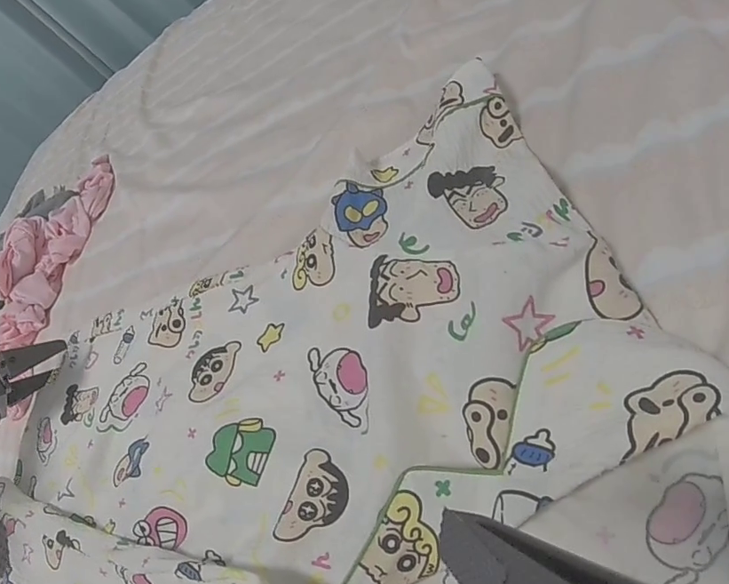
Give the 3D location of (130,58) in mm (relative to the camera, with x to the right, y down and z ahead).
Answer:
(-771, -840, 1362)

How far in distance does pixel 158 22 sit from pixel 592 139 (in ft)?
4.917

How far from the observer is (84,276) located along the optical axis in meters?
0.543

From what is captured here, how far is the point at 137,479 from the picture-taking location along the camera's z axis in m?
0.307

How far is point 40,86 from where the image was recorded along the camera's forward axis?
136.2cm

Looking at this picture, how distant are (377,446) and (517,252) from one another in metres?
0.121

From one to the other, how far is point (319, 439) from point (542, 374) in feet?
0.416

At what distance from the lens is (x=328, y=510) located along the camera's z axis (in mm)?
235

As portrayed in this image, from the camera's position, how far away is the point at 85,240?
0.604 metres

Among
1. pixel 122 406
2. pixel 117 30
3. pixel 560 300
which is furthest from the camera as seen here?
pixel 117 30

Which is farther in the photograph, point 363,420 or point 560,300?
point 363,420

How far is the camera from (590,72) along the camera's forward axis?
0.297 metres

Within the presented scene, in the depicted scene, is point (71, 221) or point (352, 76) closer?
point (352, 76)

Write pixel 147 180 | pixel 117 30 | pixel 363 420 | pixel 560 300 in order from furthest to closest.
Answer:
1. pixel 117 30
2. pixel 147 180
3. pixel 363 420
4. pixel 560 300

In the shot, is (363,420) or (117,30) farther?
(117,30)

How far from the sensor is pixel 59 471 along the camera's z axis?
354 millimetres

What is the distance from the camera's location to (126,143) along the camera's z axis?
2.375ft

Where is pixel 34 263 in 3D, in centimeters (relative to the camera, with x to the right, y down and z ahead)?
(-50.0, -4.7, 58.2)

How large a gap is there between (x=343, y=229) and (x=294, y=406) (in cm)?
12.2

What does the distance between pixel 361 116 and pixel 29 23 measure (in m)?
1.549

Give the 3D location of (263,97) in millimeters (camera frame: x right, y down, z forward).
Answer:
(-113, -238, 529)

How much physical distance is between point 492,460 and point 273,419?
0.138 m

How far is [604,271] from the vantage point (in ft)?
0.736
